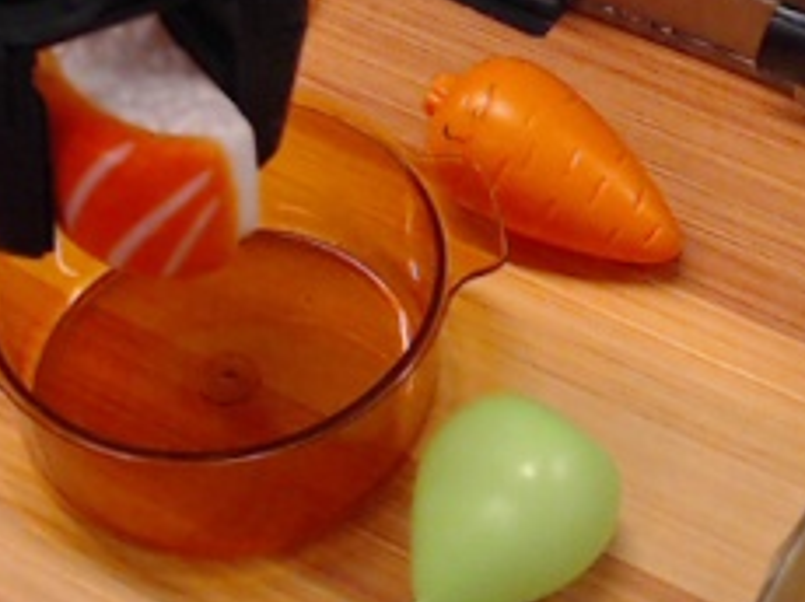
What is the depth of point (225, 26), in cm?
35.8
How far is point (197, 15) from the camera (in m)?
0.369
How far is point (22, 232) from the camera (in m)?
0.354
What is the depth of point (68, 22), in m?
0.342
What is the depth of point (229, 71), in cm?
36.4
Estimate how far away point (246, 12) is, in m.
0.348
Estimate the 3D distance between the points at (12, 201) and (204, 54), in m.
0.045
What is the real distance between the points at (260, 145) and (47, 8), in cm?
5.2
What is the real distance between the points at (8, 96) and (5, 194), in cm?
2.1
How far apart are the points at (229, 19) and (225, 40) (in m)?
0.006
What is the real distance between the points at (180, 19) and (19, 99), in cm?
5.1
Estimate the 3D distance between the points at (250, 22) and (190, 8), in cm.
2.5
